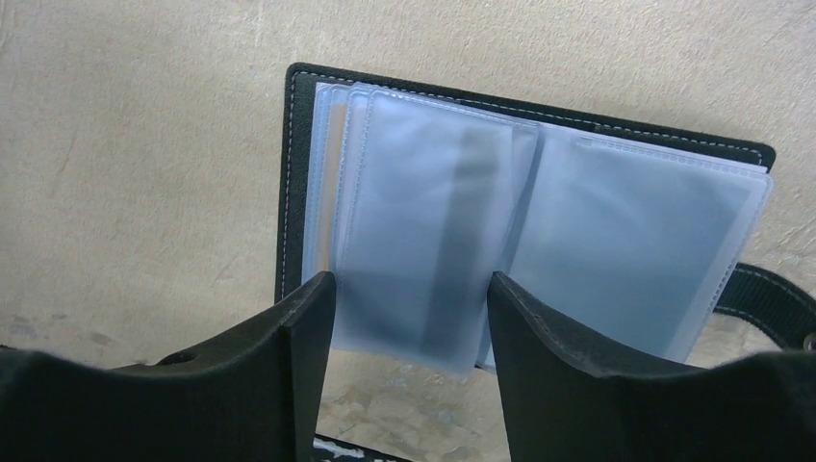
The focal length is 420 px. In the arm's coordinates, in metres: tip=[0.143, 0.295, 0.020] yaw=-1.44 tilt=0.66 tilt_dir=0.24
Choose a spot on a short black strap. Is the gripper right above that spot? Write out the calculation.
Short black strap: pixel (763, 298)
Going straight down, the gripper lands at: (411, 280)
Error right in the picture ~ 0.130 m
Error up in the picture ~ -0.007 m
Picture right, in the arm's axes = (cos(yaw), sin(yaw)) = (cos(-1.44), sin(-1.44)) = (0.130, -0.991)
Picture up, in the arm's axes = (-sin(yaw), cos(yaw)) = (0.991, 0.130)
Move = error right * picture right + error up * picture up = 0.130 * (0.130, -0.991) + (-0.007) * (0.991, 0.130) = (0.010, -0.130) m
Target = tip + move = (0.143, 0.295) + (0.010, -0.130) = (0.153, 0.165) m
Length of the move = sqrt(0.010**2 + (-0.130)**2) = 0.130 m
Lined up (within 0.02 m)? 0.130 >= 0.02, so no
